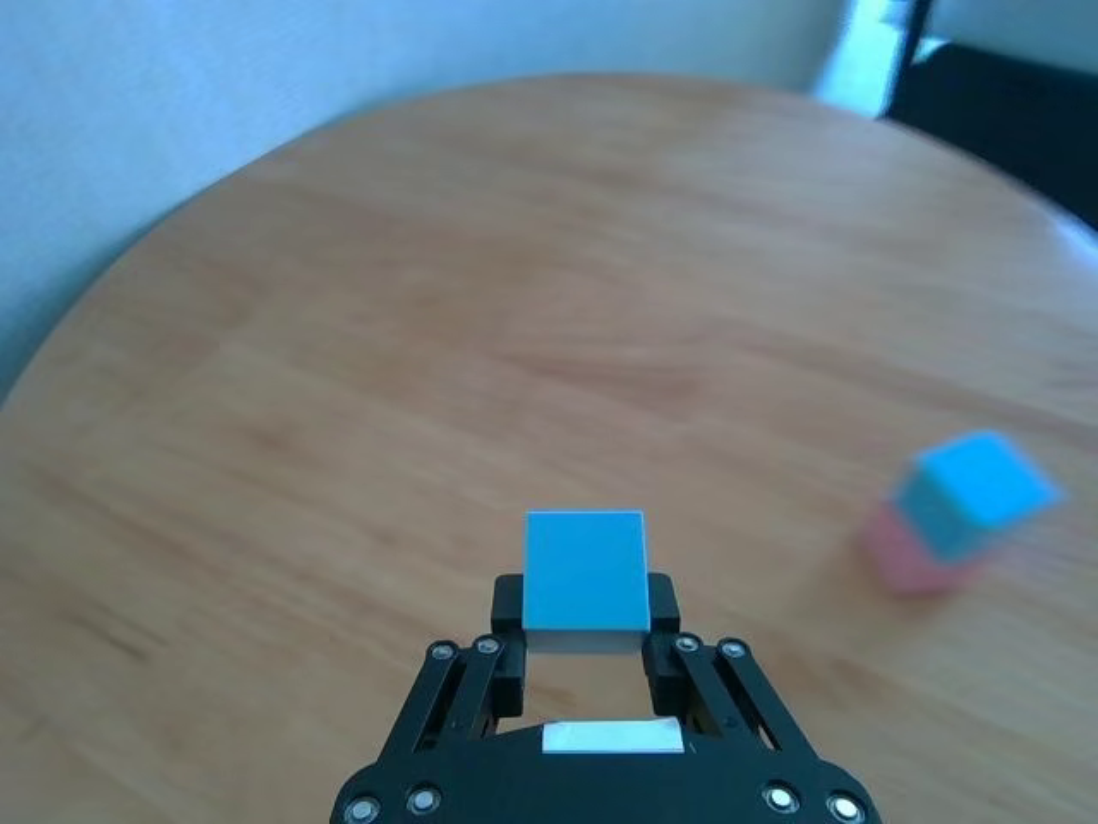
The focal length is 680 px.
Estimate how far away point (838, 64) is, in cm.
120.9
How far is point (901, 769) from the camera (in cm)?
22.4
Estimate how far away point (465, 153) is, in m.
0.455
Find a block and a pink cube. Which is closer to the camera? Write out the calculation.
Block: at (585, 582), depth ≈ 16.3 cm
Pink cube: at (910, 567), depth ≈ 25.1 cm
Compare the depths: 16.3 < 25.1
Answer: block
